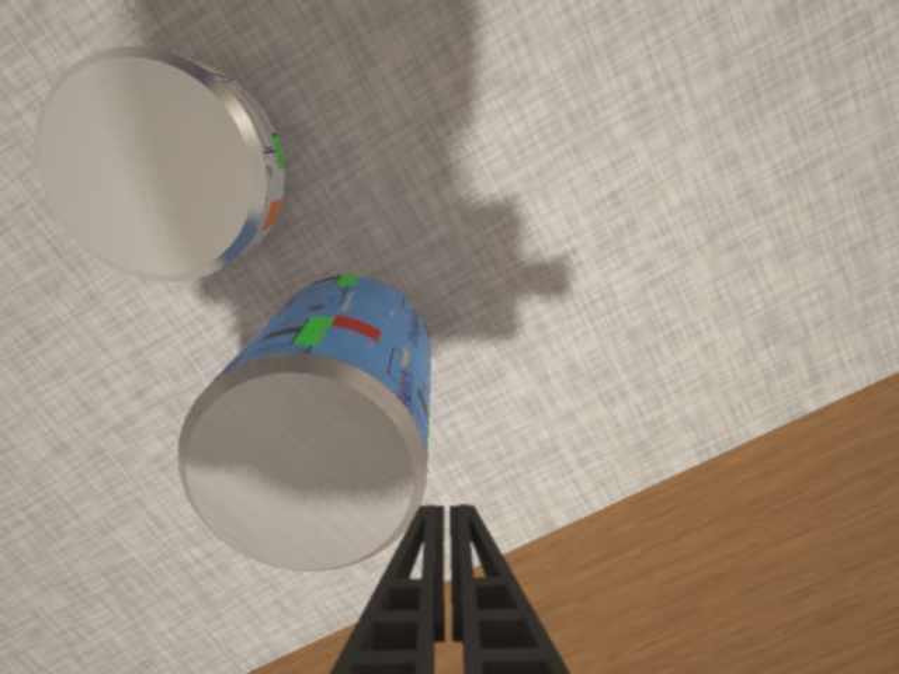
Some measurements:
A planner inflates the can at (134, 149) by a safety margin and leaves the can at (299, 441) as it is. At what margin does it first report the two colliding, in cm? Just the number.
2.7
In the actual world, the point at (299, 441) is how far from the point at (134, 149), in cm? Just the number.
13.0
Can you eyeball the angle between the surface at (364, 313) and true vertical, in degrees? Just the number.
0
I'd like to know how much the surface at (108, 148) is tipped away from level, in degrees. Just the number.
0
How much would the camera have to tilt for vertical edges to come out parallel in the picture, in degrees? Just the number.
72
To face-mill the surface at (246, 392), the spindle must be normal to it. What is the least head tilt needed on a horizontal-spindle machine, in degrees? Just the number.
90
